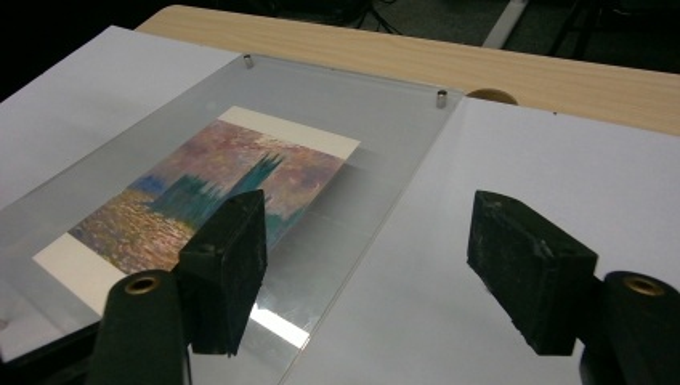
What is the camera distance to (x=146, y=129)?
1.023 ft

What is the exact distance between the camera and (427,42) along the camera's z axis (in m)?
0.38

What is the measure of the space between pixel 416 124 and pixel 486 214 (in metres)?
0.21

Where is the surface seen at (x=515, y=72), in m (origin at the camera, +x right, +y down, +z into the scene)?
(0.168, -0.113, 0.330)

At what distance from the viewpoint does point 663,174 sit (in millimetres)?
220

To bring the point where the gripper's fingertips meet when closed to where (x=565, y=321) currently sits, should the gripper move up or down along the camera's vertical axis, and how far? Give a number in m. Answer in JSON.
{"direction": "down", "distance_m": 0.019}

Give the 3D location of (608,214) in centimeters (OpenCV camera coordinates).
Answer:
(16.6, 1.4, 21.3)

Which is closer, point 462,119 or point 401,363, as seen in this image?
point 401,363

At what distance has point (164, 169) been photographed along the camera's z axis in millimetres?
258

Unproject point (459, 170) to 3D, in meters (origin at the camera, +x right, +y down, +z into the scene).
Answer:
(0.087, -0.015, 0.253)

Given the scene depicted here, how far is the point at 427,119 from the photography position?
0.942 feet

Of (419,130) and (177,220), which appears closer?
(177,220)

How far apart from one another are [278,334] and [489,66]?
310 mm

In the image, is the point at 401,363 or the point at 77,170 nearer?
the point at 401,363

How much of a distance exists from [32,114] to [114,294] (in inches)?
19.98

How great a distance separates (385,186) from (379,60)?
0.623ft

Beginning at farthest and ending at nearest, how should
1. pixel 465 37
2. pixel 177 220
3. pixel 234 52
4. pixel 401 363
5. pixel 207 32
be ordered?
pixel 465 37, pixel 207 32, pixel 234 52, pixel 177 220, pixel 401 363

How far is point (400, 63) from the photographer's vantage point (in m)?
0.37

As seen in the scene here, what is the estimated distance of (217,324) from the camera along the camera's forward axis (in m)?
0.07

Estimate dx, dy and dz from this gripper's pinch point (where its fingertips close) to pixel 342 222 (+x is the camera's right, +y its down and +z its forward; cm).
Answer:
(-0.7, 1.5, 13.7)

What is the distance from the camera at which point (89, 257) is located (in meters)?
0.21

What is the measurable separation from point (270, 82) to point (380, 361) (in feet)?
0.92

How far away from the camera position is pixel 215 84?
1.231 ft

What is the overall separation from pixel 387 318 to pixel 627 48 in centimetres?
138.7

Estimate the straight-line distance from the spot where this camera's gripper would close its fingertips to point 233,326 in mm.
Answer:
56

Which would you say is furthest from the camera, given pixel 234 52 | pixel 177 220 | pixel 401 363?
pixel 234 52

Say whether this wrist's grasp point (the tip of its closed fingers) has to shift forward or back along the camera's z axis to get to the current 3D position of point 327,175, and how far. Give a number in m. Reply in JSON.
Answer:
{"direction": "forward", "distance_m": 0.123}
